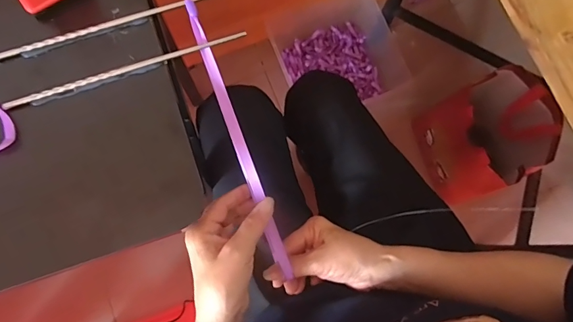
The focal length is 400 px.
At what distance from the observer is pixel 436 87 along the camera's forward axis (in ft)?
3.845

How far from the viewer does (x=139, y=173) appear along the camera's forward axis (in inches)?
13.18

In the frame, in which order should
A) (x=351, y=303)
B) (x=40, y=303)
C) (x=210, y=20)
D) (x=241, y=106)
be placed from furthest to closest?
(x=40, y=303)
(x=210, y=20)
(x=241, y=106)
(x=351, y=303)

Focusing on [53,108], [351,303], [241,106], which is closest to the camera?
[53,108]

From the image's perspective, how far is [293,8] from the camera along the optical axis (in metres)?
1.101

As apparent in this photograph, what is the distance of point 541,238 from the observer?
3.997 feet

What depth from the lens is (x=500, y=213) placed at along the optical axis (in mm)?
983

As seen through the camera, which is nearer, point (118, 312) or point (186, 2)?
point (186, 2)

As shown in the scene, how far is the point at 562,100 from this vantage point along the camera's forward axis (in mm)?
397

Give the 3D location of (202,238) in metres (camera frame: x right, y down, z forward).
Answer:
(-0.077, 0.071, 0.366)

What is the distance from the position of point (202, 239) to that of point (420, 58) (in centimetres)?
100.1

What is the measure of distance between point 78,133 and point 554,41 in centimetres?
45.6

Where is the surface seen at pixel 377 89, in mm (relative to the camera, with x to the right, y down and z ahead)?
(263, -206, 1164)

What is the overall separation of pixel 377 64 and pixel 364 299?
878mm

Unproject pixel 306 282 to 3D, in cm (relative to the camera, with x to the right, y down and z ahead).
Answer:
(2.2, 14.1, 46.1)

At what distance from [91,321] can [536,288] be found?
3.798 feet

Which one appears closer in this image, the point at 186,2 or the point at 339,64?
the point at 186,2

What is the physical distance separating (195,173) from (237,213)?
0.317 feet

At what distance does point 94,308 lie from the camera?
114.5 cm

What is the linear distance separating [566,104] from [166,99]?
0.378 meters

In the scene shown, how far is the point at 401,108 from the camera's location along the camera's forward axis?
111.8cm

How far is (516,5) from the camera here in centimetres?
41.0

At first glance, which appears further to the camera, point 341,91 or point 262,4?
point 262,4
